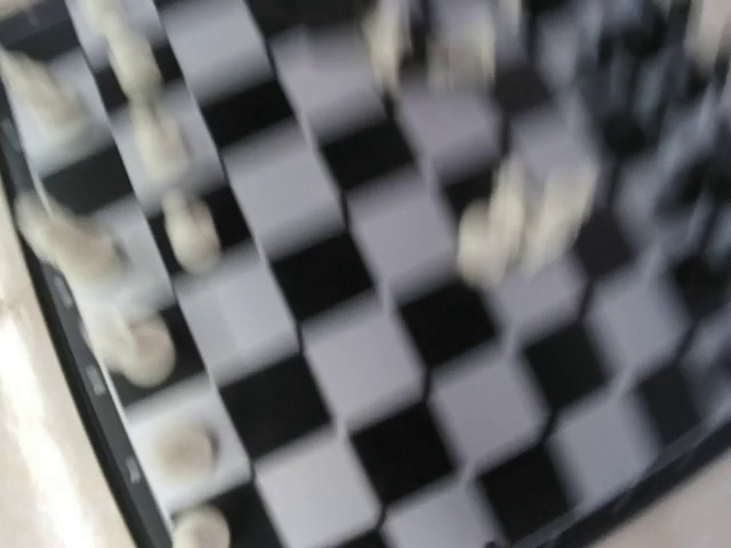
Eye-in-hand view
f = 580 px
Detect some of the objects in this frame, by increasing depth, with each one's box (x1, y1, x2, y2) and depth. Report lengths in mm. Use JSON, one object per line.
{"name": "white chess piece", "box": [16, 194, 123, 287], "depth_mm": 161}
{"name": "white chess piece", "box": [153, 424, 216, 484], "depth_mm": 174}
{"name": "white chess piece", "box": [86, 313, 176, 387], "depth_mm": 179}
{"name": "white chess piece", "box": [0, 51, 88, 137], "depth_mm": 181}
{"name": "black and white chessboard", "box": [0, 0, 731, 548], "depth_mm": 191}
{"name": "white chess piece", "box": [162, 193, 220, 273], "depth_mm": 194}
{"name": "white chess piece", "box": [130, 100, 190, 182], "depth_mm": 200}
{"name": "white chess piece", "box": [457, 161, 525, 285], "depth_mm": 202}
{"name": "white chess piece", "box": [106, 19, 162, 99], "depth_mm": 204}
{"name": "white chess piece", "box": [428, 10, 496, 89], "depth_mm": 206}
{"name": "white chess piece", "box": [520, 167, 597, 275], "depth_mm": 207}
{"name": "black chess piece", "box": [673, 251, 731, 317], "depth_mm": 208}
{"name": "black chess piece", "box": [618, 0, 668, 57], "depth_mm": 226}

